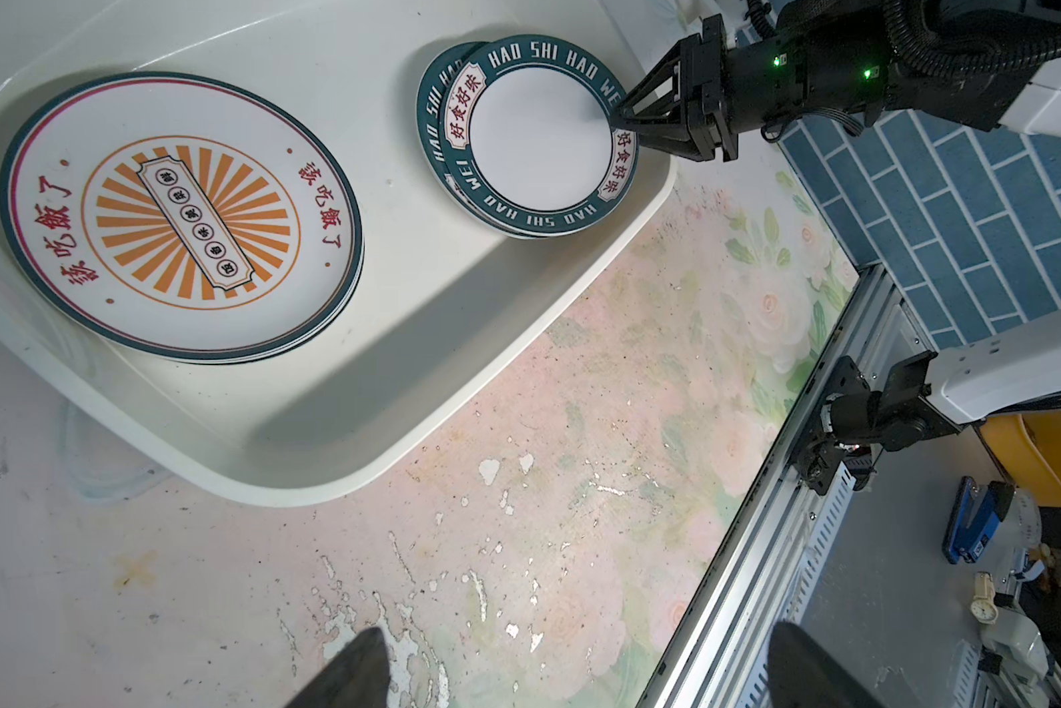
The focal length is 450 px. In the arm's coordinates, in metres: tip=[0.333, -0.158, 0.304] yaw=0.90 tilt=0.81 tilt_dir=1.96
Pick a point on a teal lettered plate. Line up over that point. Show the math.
Teal lettered plate: pixel (541, 163)
Where the gripper would land: (396, 534)
Gap right in the picture ≈ 0.098 m
Gap up in the picture ≈ 0.310 m
Picture right, in the arm's axes = (cos(yaw), sin(yaw)) = (cos(0.90), sin(0.90)) = (0.622, 0.783)
Picture up, in the arm's axes = (-sin(yaw), cos(yaw)) = (-0.783, 0.622)
Move = gap right × picture right + gap up × picture up = 0.098 × (0.622, 0.783) + 0.310 × (-0.783, 0.622) = (-0.182, 0.270) m
Goal = tip + move = (0.333, -0.158) + (-0.182, 0.270) = (0.151, 0.112) m
Length of the move = √((-0.182)² + 0.270²) = 0.326 m
Lined up before the move (within 0.02 m)? 0.326 ≥ 0.02, so no
